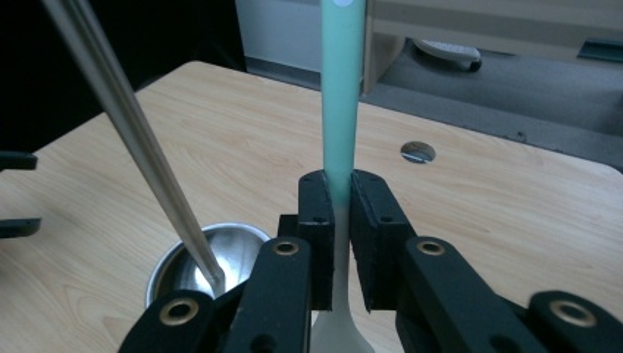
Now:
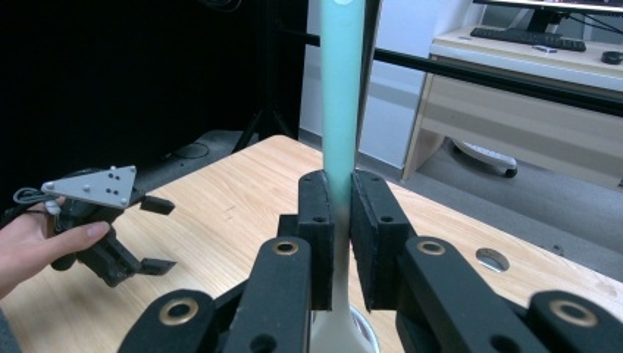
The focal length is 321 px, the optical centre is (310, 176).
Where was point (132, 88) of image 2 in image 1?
[37, 41]
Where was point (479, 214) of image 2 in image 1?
[444, 114]
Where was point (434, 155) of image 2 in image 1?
[395, 61]
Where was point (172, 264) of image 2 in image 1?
[36, 220]
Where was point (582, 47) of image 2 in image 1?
out of view
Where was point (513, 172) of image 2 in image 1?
[477, 65]
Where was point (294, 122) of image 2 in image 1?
[238, 51]
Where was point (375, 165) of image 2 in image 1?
hidden
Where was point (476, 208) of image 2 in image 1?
[441, 109]
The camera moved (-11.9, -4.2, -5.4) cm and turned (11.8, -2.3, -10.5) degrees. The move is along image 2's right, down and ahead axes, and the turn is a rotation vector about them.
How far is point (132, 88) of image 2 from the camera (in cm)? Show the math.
Same point in image 1: (37, 41)
Lens distortion: small
With the camera's turn undone = (37, 41) rotated by (-11.8, 2.3, 10.5) degrees = (97, 75)
Shift in x = 97 - 132 = -35 px
Pixels from centre = 97 - 310 = -213 px
Depth = (focal length * move right - pixels from centre * move ahead) / shift = (321 * (-11.9) - (-213) * (-5.4)) / (-35) = (-3819.9 - 1150.2) / (-35) = -4970.1 / (-35) = 142.0 cm
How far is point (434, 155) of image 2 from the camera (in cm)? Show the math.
Same point in image 1: (395, 61)
Lens distortion: small
With the camera's turn undone = (395, 61) rotated by (-11.8, 2.3, 10.5) degrees = (418, 148)
Shift in x = 418 - 434 = -16 px
Pixels from centre = 418 - 310 = 108 px
Depth = (focal length * move right - pixels from centre * move ahead) / shift = (321 * (-11.9) - 108 * (-5.4)) / (-16) = (-3819.9 - (-583.2)) / (-16) = -3236.7 / (-16) = 202.3 cm
